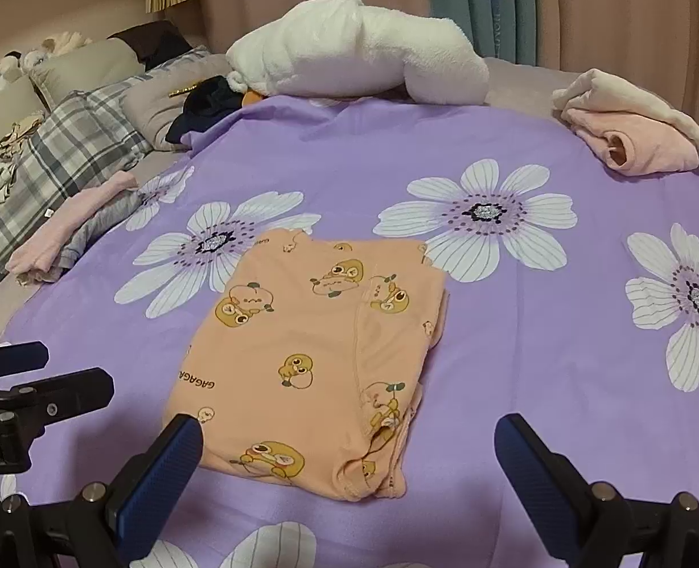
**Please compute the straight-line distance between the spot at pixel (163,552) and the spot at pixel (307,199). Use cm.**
43.0 centimetres.

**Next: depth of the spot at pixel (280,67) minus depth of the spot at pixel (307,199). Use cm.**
7.3 centimetres.

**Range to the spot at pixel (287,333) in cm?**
25.7 centimetres.

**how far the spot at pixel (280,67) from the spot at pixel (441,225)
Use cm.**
42.8 centimetres.

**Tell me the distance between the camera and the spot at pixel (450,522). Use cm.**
16.1 centimetres.

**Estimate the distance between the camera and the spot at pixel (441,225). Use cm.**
38.7 centimetres.

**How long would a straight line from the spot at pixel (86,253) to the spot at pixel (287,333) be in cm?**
46.4 centimetres.

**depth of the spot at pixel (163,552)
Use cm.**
15.3 centimetres.

